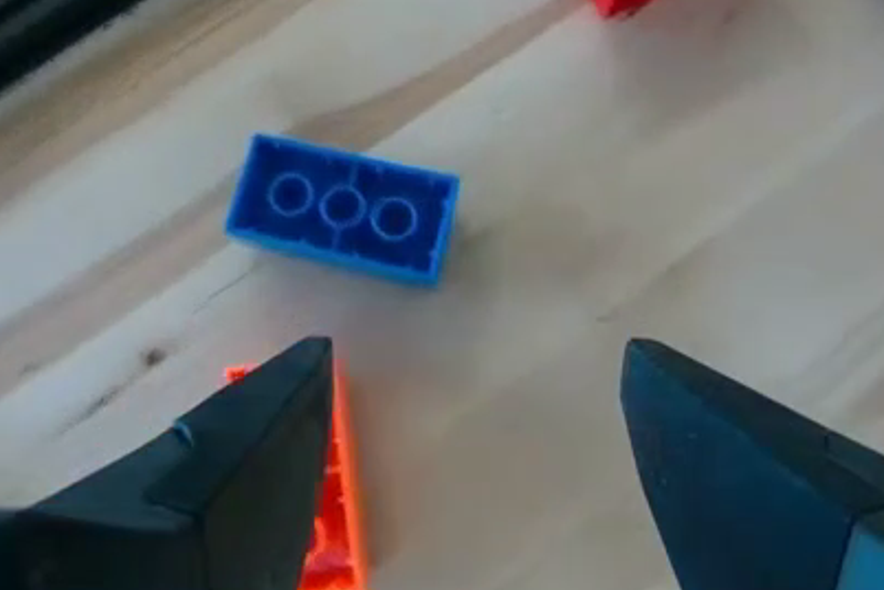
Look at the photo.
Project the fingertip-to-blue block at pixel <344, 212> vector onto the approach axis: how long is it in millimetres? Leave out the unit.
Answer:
108
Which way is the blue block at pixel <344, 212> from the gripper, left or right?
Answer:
left
